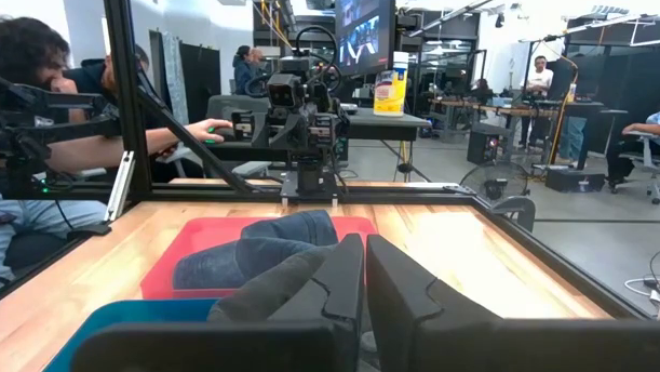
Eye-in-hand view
what depth is the surface at (627, 226) at
Reply in plain English. That's 286.5 cm.
what depth is the surface at (321, 171) at
Reply in plain English. That's 75.8 cm.
what depth is the surface at (55, 329) at
Reply in plain English. That's 35.7 cm.
